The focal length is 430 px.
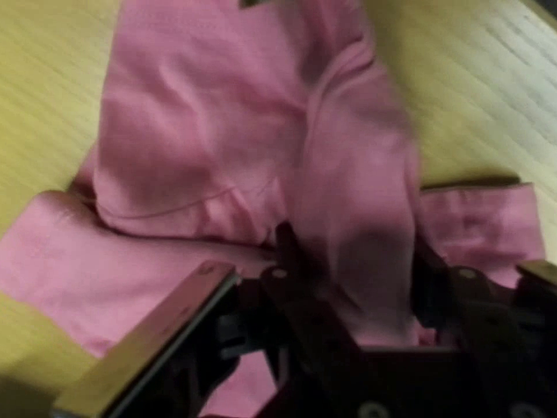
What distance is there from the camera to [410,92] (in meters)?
0.159

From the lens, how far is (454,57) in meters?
0.152

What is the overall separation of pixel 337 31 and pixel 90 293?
0.150 meters

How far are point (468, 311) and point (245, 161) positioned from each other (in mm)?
96

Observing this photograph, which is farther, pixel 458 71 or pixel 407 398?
pixel 458 71

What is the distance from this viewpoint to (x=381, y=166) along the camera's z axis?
0.143 meters

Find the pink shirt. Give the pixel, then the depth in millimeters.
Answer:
[183, 146], 169 millimeters

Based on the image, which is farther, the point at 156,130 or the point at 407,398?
the point at 156,130

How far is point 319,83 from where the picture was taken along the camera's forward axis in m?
0.149

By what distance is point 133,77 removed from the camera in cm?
16.0

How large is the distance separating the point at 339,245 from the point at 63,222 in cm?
11.6

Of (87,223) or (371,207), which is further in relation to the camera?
(87,223)

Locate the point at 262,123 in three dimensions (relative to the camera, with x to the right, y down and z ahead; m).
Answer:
(-0.006, -0.032, 0.161)

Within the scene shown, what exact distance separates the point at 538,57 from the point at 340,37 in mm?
70

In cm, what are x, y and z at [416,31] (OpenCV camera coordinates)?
(4.8, -6.3, 15.0)

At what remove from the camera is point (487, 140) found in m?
0.163

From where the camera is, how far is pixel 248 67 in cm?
15.5

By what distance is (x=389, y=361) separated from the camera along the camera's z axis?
0.300ft
